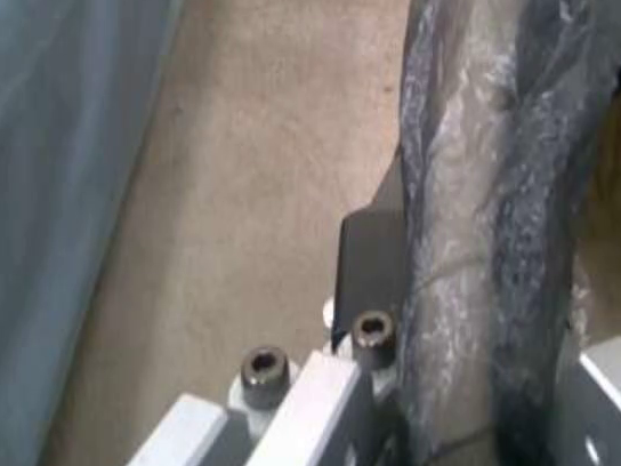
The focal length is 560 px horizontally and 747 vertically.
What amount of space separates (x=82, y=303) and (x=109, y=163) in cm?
10.1

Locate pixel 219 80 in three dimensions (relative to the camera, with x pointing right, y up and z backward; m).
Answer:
(-0.124, 0.160, -0.790)

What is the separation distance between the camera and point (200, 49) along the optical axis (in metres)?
0.824

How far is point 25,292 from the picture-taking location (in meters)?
0.420

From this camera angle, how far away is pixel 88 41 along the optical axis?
0.501m

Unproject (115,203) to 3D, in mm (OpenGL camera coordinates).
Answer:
(-183, 22, -558)

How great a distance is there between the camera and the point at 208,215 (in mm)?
672

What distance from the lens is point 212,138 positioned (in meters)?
0.735

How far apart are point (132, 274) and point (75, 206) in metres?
0.167

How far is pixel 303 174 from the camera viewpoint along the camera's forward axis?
0.688 m

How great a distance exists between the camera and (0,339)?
0.396m

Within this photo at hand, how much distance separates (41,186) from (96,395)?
199 mm

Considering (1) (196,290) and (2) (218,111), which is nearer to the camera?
(1) (196,290)

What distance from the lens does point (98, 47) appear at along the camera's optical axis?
51.7 centimetres

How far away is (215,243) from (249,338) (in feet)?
0.353

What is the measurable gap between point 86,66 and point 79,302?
15.0 cm

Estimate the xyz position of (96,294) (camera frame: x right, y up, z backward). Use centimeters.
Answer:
(-22.8, -4.8, -63.8)

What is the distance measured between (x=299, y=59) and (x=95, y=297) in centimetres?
35.7

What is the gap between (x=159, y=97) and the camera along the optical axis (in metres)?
0.785
